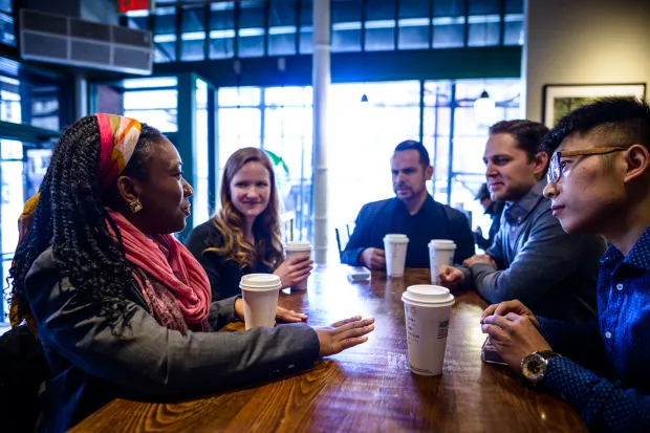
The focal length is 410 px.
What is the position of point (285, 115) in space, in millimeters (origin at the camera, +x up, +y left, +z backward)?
(1521, 594, -6191)

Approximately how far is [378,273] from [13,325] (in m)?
1.62

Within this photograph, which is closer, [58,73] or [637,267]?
[637,267]

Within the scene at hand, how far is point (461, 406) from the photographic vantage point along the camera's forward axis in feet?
2.81

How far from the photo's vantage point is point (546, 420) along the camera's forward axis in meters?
0.81

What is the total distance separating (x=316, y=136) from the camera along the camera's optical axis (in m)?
5.07

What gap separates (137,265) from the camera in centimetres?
111

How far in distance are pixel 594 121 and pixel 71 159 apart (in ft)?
4.66

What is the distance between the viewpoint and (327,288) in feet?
6.28

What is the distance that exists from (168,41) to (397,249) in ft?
18.0

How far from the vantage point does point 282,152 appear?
250 inches

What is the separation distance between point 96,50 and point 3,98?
1.12 m

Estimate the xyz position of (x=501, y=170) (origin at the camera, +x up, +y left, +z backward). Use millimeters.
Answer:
(224, -859, -1992)

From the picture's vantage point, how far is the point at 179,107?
17.7 ft

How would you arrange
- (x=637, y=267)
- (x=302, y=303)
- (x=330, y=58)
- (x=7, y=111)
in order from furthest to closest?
(x=330, y=58) > (x=7, y=111) > (x=302, y=303) > (x=637, y=267)

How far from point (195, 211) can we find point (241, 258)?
4079mm

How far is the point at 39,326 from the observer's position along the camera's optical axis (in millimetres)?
955

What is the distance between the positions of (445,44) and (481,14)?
59cm

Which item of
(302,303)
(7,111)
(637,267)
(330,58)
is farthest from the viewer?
(330,58)

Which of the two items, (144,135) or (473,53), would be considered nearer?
(144,135)

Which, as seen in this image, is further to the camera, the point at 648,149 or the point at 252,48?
the point at 252,48

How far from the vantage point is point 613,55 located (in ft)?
14.4

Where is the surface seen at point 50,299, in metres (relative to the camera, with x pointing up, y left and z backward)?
(-0.18, 0.60, -0.90)
